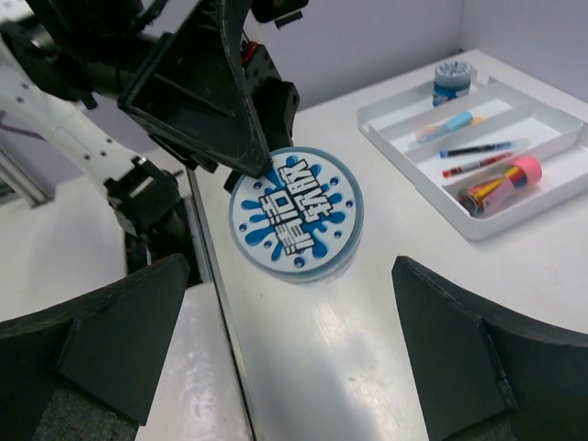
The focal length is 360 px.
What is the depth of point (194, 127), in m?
0.183
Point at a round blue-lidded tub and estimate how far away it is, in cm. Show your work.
Pixel: (297, 216)
Endpoints: (296, 147), (296, 282)
Size in pixels = 282 - 147 = 135 px
Physical size ~ 6.4 cm
Distance = focal length * physical size / size in pixels = 360 * 6.4 / 135 = 17.1 cm
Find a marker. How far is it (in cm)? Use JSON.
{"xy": [472, 165], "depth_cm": 56.5}
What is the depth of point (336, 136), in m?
0.697
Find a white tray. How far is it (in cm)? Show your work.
Pixel: (513, 115)
Endpoints: (409, 179), (561, 110)
Size in pixels = sqrt((561 - 409)**2 + (179 - 110)**2) = 167 px
Physical size ~ 27.5 cm
Distance = focal length * physical size / size in pixels = 360 * 27.5 / 167 = 59.3 cm
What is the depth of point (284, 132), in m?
0.268
